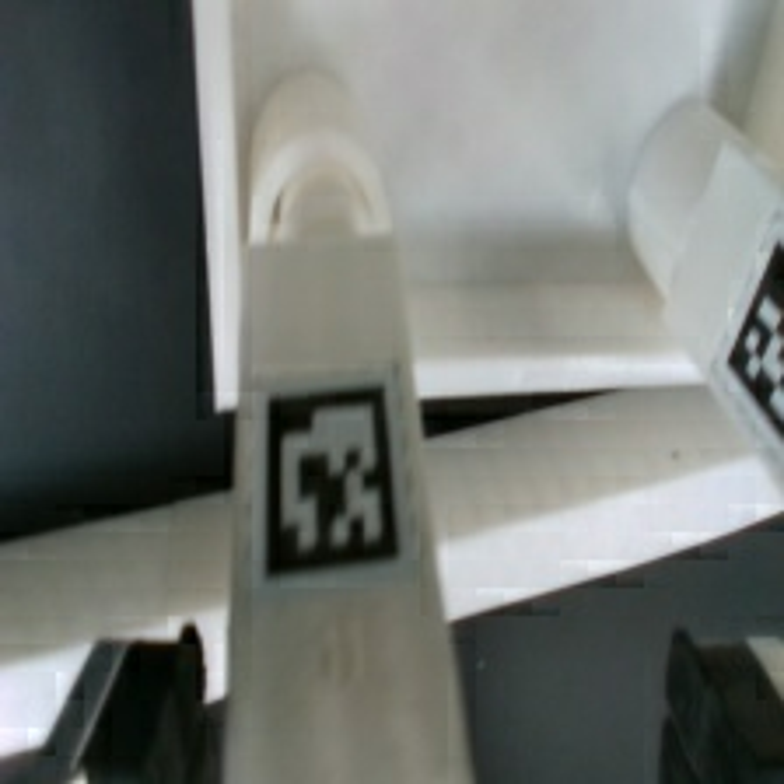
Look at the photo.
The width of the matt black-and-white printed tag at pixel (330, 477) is 0.019m.
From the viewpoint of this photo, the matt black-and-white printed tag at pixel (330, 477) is 0.088m away.
